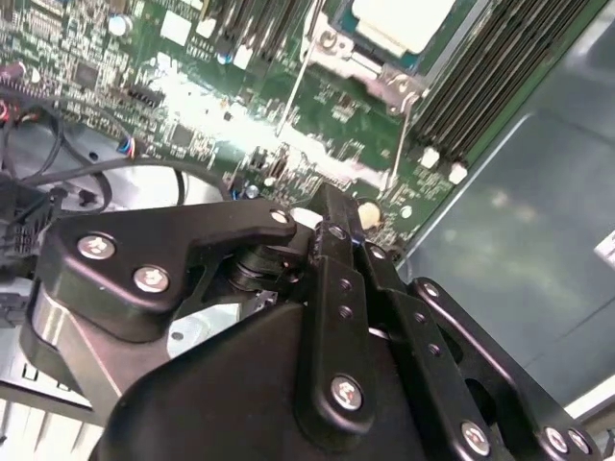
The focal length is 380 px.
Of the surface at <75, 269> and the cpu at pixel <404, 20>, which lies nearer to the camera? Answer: The surface at <75, 269>.
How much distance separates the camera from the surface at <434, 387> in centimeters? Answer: 7.6cm.
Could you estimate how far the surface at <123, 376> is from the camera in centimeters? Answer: 6.5cm.
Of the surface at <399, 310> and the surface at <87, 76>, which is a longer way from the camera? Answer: The surface at <87, 76>.
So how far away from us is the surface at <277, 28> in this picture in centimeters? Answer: 19.6cm.
